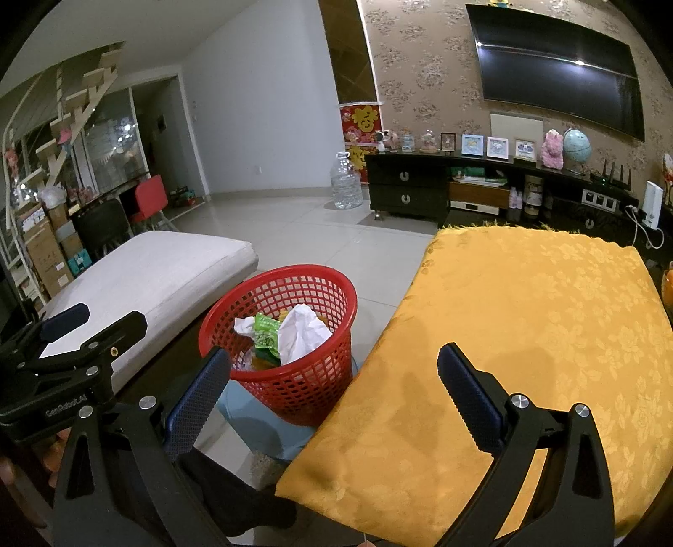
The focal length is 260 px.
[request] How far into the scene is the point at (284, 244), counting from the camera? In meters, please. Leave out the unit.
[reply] 1.59
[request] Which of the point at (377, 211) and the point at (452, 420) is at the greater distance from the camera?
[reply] point at (377, 211)
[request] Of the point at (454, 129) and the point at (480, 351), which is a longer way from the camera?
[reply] point at (454, 129)
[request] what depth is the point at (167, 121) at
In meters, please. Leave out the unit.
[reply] 3.01
